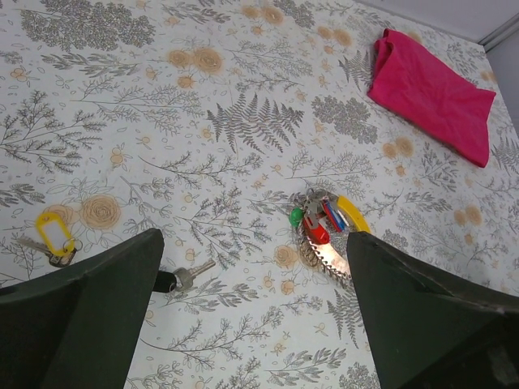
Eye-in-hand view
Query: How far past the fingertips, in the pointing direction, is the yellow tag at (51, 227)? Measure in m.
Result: 0.098 m.
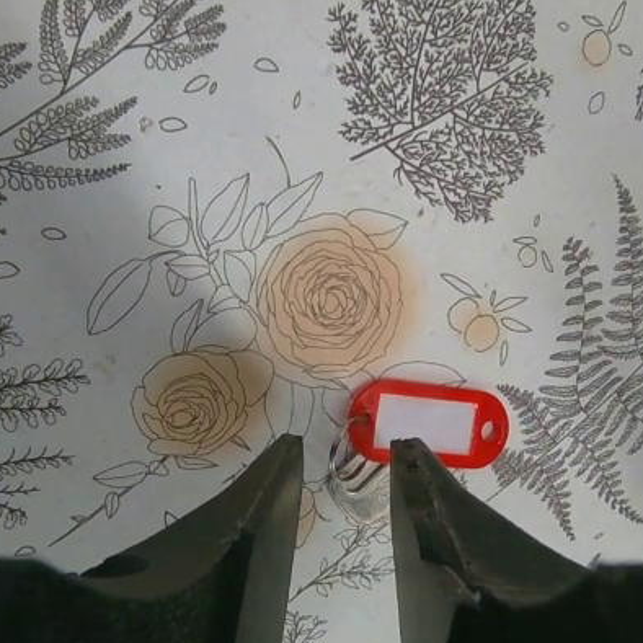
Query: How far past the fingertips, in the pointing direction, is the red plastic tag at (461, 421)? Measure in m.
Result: 0.020 m.
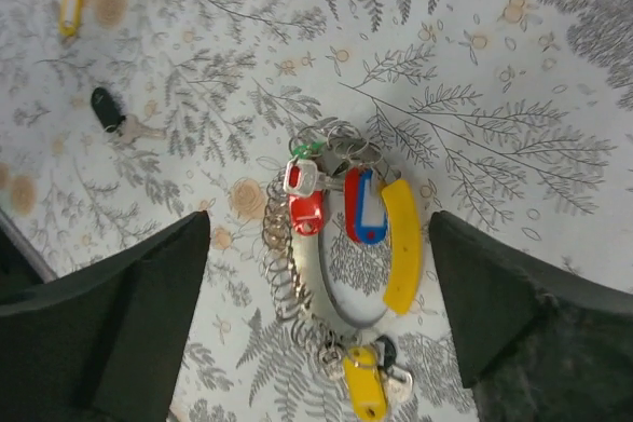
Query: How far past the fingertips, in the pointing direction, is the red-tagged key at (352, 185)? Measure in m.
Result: 0.082 m.
